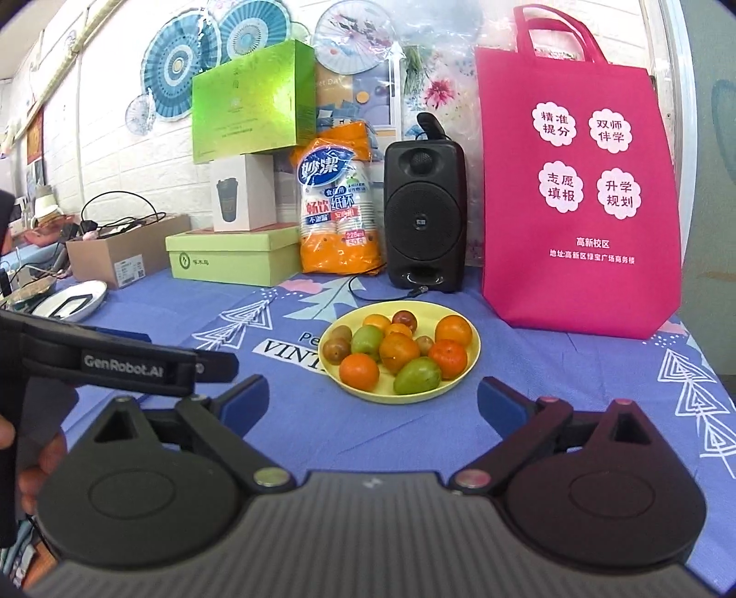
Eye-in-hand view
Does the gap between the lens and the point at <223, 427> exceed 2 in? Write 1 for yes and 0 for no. 1
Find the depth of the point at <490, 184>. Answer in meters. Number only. 0.40
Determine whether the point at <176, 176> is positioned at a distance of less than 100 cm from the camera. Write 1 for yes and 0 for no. 1
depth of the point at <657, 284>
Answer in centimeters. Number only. 34
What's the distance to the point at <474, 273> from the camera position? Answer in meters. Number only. 0.59
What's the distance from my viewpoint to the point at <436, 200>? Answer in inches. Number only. 19
